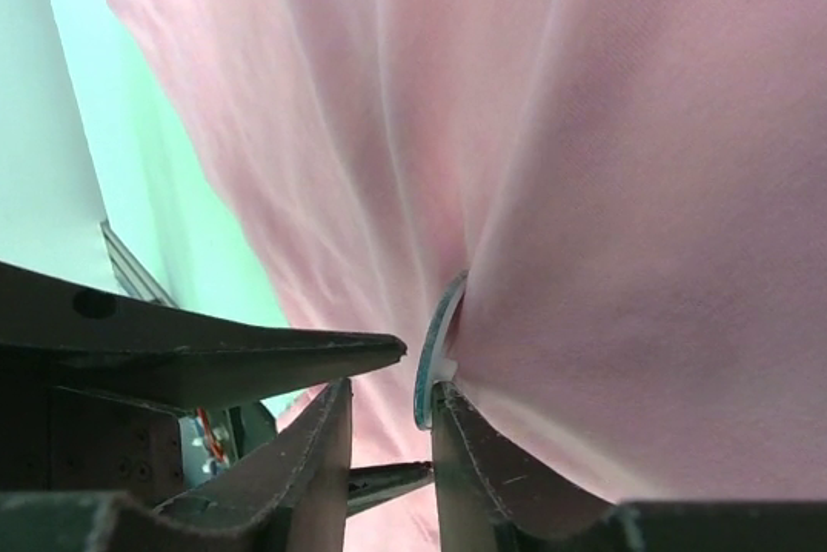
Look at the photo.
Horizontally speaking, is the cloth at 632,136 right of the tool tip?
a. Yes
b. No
a.
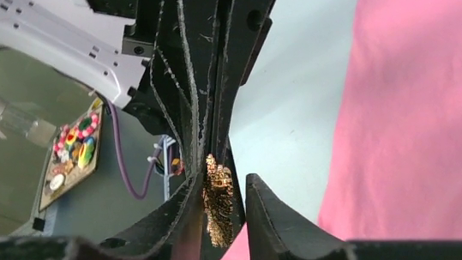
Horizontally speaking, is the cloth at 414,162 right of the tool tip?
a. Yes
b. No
a.
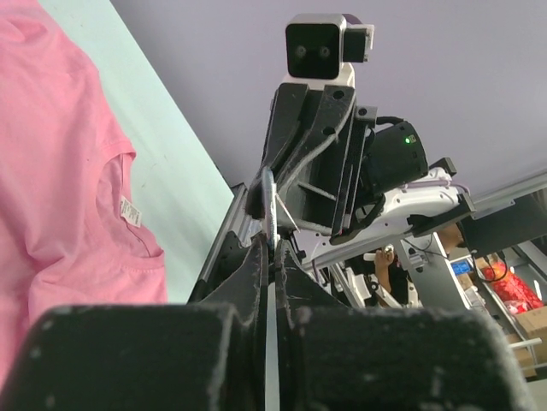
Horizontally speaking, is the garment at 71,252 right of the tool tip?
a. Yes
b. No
b.
